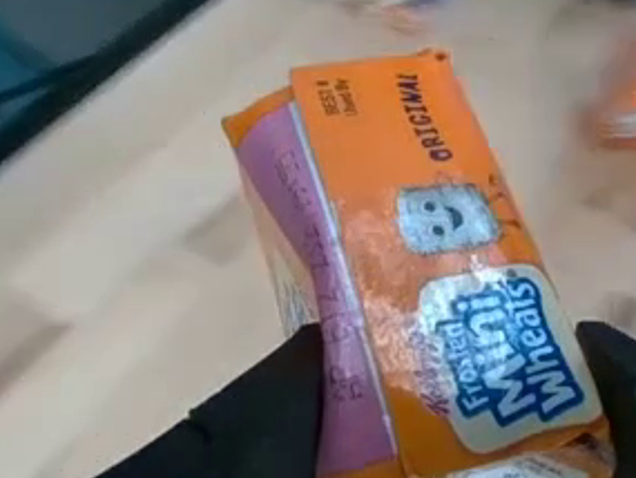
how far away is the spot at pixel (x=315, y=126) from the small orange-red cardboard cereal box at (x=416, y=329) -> about 35 mm
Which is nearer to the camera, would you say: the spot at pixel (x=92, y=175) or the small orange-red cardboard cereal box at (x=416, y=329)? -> the small orange-red cardboard cereal box at (x=416, y=329)
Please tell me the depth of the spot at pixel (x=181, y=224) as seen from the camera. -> about 406 mm
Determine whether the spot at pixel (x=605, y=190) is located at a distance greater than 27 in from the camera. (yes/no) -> no
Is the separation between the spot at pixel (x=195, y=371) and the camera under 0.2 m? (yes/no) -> no
